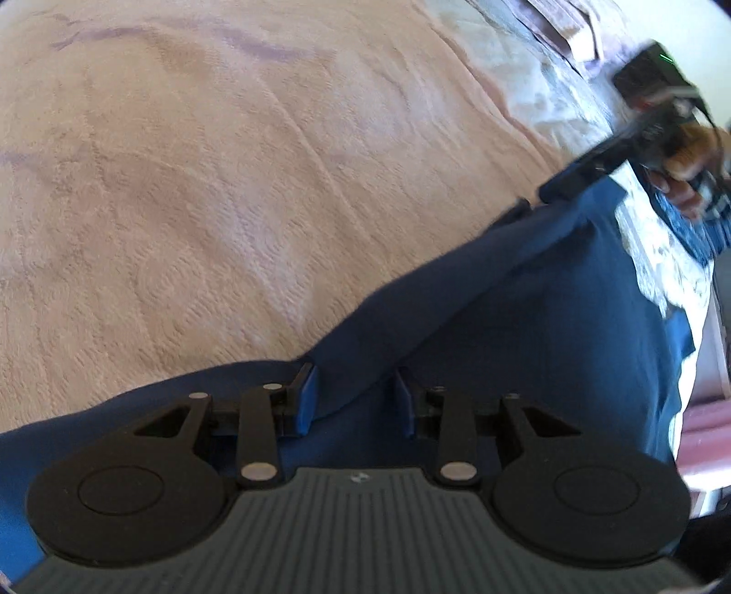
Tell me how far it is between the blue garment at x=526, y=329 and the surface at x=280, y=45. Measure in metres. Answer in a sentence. Measured point to point, the blue garment at x=526, y=329 and the surface at x=280, y=45 are 0.303 metres apart.
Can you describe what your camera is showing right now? I see my black gripper with blue-tipped fingers over a dark blue piece of cloth on a wrinkled beige fabric surface, with another dark gripper-like device blurred at the upper right.
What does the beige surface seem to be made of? It seems to be made of soft, wrinkled fabric.
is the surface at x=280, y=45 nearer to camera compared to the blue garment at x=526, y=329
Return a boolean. false
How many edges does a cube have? Twelve edges
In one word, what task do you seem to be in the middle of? Folding
